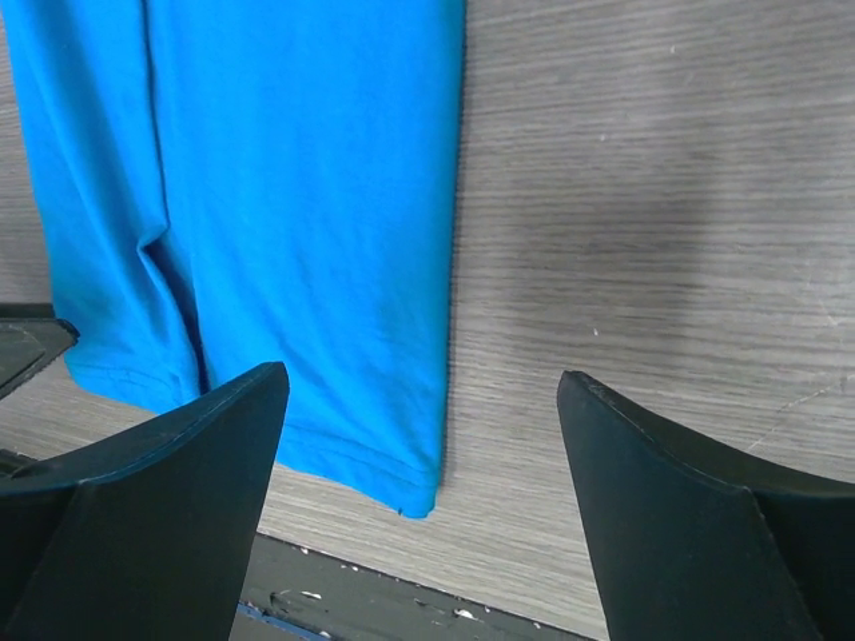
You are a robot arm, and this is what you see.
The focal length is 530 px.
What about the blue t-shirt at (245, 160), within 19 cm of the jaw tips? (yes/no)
yes
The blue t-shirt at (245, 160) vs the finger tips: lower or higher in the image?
higher
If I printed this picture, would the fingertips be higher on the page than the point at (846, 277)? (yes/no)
no
